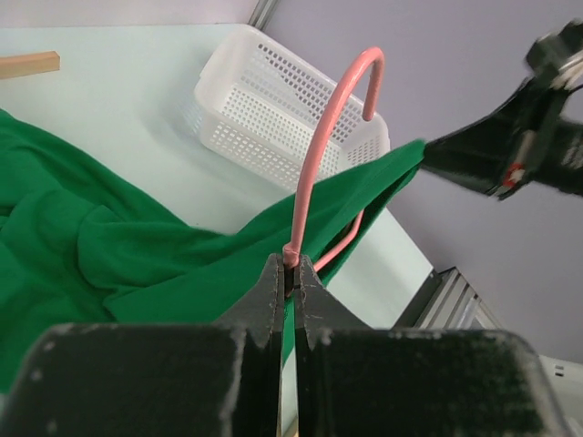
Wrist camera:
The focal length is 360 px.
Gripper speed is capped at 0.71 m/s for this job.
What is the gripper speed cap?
The gripper speed cap is 0.71 m/s.
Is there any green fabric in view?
Yes, dark green fabric lies across the table.
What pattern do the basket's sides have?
They have a grid of many small holes.
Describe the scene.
A black gripper in the foreground holds a pink, curved piece that looks like a hanger, next to dark green fabric on a white table. Another black gripper at the right is at the edge of the fabric. A white plastic basket sits at the back of the table, with a grey surface beyond.
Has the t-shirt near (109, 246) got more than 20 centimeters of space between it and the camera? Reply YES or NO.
YES.
